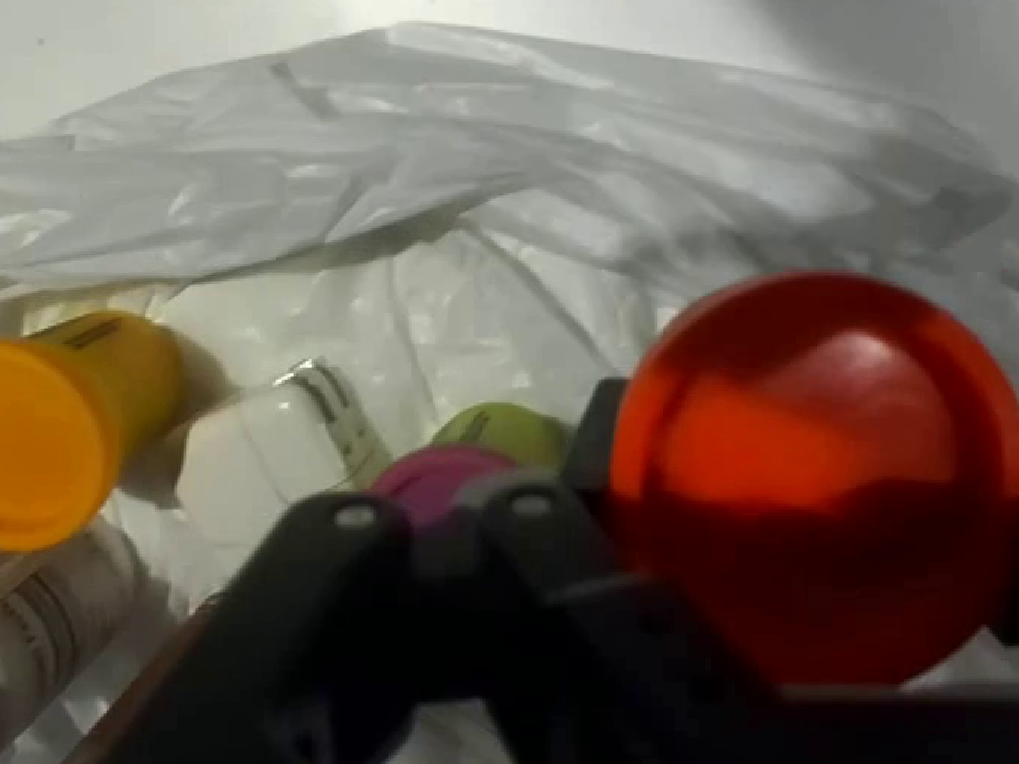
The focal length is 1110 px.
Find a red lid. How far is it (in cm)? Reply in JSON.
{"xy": [823, 406], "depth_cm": 13.7}
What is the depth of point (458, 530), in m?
0.125
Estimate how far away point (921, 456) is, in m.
0.137
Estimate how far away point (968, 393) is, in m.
0.136
